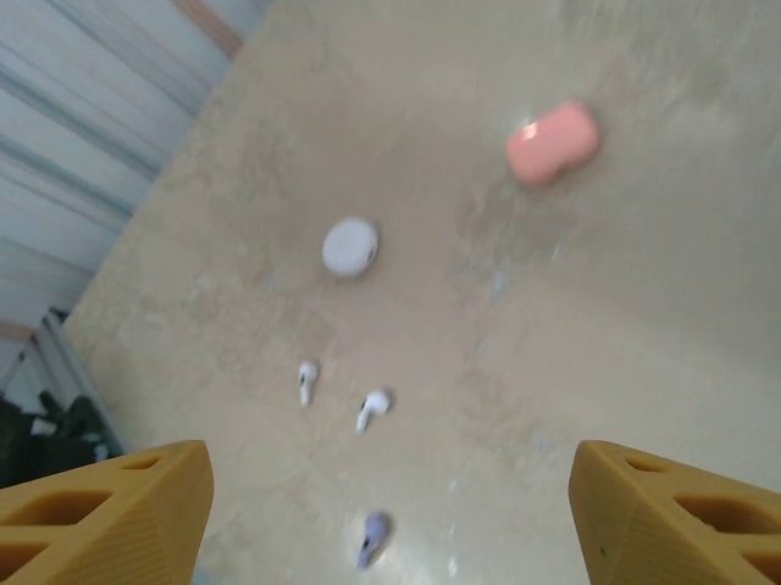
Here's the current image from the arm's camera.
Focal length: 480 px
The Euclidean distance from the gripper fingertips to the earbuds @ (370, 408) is 0.25 metres.
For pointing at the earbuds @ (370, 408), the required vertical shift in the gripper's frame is down.
